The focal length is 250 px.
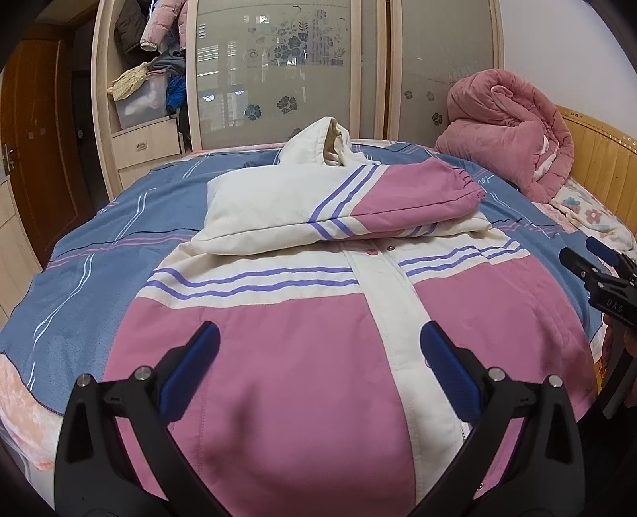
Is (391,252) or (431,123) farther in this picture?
(431,123)

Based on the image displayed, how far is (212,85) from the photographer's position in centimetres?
84.6

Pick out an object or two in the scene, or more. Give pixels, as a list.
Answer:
- bed (100, 247)

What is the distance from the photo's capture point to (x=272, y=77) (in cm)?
89.1

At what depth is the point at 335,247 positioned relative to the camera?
30.8 cm

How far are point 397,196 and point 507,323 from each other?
0.211 m

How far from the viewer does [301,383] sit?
155 millimetres

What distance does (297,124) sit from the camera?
1.051m

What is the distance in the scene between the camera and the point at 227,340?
0.573 ft

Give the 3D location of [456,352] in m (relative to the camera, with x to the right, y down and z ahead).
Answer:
(0.055, 0.040, 0.081)

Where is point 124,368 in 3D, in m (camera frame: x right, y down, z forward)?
(-0.159, 0.094, 0.135)

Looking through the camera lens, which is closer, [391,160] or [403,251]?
[403,251]

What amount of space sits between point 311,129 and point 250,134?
60.8cm

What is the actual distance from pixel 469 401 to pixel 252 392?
0.138 m

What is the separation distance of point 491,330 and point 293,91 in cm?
115.9

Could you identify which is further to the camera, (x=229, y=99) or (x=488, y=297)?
(x=229, y=99)

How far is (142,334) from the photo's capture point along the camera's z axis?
161mm

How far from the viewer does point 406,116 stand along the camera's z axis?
110.1 cm
